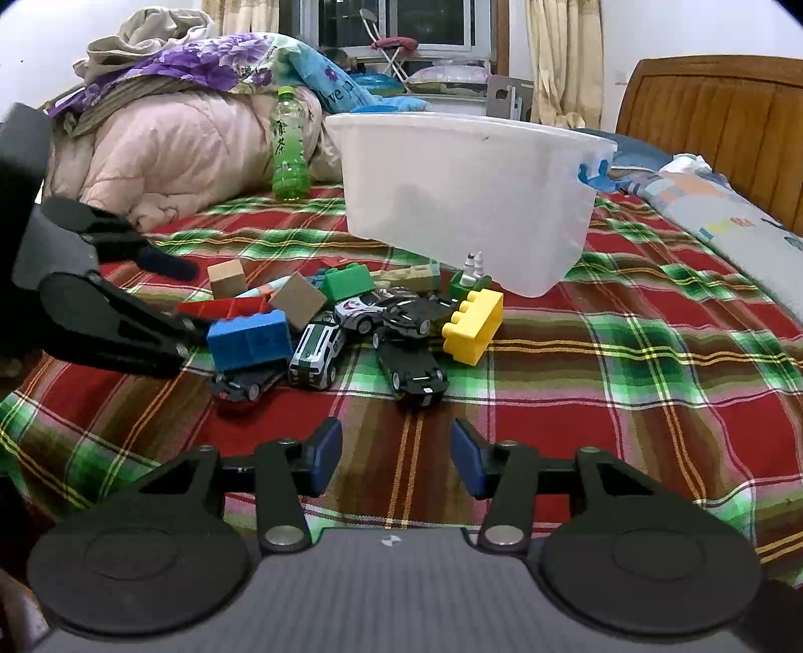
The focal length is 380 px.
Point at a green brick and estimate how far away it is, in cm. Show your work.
Location: (347, 283)
Edges: (321, 290), (370, 273)
Span in pixels = sqrt((370 - 321)^2 + (290 - 273)^2) = 52 px
Physical span ≈ 3.5 cm
Distance from the camera = focal length * physical span / span in pixels = 380 * 3.5 / 52 = 25.6 cm
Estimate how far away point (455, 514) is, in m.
0.152
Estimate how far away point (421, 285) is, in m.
0.281
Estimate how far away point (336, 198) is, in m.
0.561
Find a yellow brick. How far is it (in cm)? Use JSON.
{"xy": [475, 321], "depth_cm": 21.9}
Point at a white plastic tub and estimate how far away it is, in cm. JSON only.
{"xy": [466, 191], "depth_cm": 28.7}
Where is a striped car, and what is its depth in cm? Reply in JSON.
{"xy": [315, 351], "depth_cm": 21.5}
